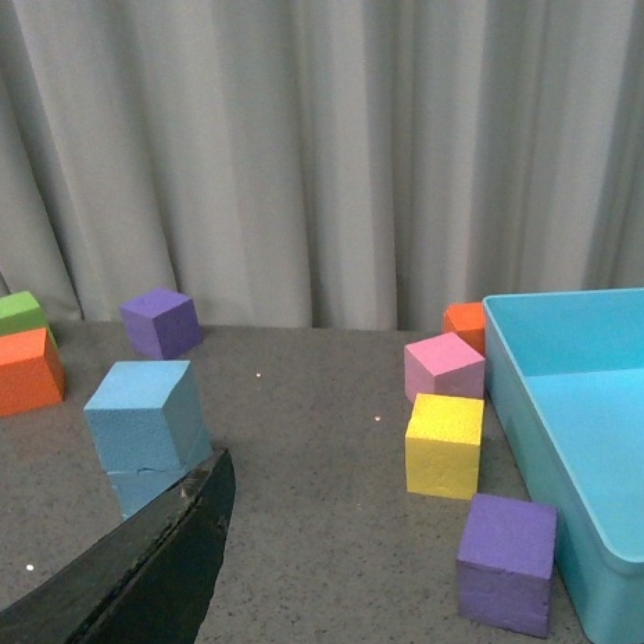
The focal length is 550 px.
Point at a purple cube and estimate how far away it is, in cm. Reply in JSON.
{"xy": [507, 561], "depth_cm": 34.0}
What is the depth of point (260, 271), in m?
0.68
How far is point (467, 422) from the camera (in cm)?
44.8
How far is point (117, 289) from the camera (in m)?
0.70
